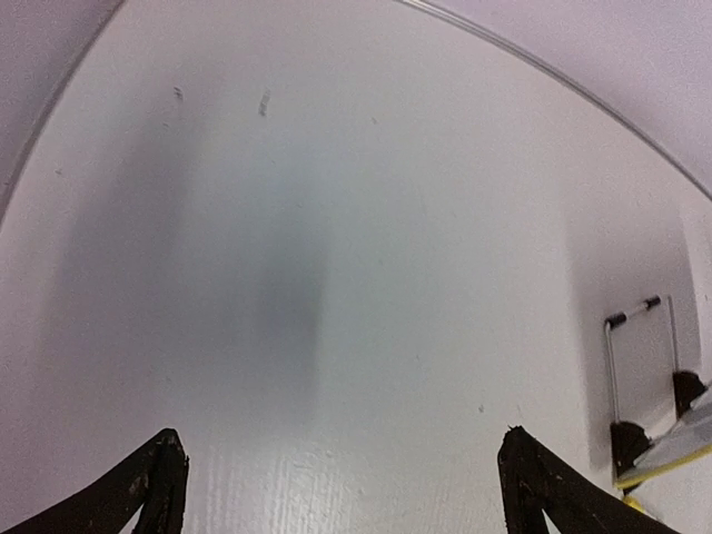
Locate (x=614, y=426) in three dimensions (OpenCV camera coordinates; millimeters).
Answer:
(251, 156, 270)

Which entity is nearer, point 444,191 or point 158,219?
point 158,219

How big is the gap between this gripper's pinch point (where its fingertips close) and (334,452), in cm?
12.6

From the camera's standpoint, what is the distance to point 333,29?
29.2 cm

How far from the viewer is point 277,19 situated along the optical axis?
279mm

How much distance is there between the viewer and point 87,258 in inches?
7.47

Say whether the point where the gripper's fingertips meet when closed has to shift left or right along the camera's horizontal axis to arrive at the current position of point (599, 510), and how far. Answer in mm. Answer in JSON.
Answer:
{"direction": "right", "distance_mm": 49}

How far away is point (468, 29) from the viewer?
0.37 metres

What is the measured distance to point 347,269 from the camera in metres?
0.24

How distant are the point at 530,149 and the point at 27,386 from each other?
0.44 metres

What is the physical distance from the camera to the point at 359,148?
264mm

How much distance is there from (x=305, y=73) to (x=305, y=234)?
0.13m

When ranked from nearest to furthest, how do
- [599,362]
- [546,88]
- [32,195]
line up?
1. [32,195]
2. [599,362]
3. [546,88]

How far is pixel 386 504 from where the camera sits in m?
0.20

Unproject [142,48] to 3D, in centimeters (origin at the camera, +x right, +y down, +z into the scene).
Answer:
(-15.9, -16.5, 23.5)

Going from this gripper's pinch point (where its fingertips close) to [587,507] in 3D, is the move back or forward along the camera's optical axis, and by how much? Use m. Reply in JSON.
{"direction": "back", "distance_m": 0.041}

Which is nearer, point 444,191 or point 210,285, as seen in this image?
point 210,285

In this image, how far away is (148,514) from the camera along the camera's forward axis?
2.91 inches

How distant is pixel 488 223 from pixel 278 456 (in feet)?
0.73

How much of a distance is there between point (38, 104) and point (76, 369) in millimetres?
195

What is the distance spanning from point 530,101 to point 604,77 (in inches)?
7.77

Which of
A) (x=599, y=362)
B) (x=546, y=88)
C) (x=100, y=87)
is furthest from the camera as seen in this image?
(x=546, y=88)

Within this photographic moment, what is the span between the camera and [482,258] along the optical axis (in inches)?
10.64

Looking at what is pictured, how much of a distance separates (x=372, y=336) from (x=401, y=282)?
0.04 m

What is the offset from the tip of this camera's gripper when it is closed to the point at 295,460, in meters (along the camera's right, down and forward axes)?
(-0.030, 0.063, 0.103)

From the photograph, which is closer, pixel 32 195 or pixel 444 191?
pixel 32 195

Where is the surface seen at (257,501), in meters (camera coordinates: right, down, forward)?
(-0.051, 0.138, 0.183)
